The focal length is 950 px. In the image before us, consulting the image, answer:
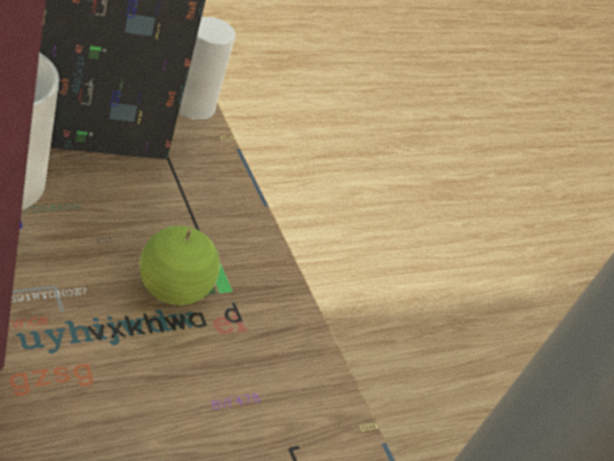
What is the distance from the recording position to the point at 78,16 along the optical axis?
2.402 feet

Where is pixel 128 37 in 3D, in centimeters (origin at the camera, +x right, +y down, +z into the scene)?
(-14.3, -15.5, 75.4)

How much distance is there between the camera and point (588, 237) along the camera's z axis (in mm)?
2340

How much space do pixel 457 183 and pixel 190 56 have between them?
163.8cm

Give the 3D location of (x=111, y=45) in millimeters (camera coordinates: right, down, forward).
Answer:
(-157, -149, 756)

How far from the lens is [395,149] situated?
2.376 metres

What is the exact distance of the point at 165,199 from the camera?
0.817m

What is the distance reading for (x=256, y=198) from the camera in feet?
2.795

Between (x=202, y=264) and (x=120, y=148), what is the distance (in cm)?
18.3

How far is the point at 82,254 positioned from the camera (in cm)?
74.7

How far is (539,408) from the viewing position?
29.1cm

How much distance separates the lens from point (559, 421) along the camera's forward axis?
282 millimetres

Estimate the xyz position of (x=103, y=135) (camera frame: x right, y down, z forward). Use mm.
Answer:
(-177, -83, 821)

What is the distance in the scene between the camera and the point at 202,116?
90.6 centimetres
